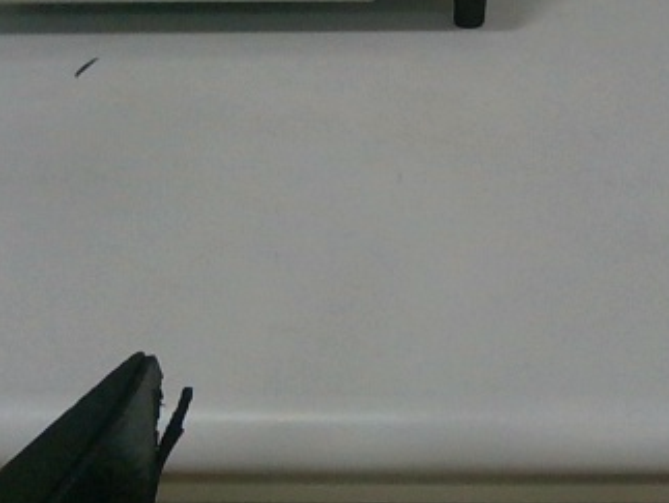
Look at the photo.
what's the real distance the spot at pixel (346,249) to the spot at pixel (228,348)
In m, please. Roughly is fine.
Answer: about 0.07 metres
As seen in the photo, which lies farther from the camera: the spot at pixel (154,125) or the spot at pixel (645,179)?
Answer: the spot at pixel (154,125)
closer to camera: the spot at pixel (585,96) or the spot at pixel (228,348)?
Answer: the spot at pixel (228,348)
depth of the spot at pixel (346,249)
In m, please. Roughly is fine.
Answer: about 0.34 metres
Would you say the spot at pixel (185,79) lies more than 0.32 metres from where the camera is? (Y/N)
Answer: Y
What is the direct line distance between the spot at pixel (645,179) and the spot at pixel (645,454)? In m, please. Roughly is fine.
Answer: about 0.15 metres
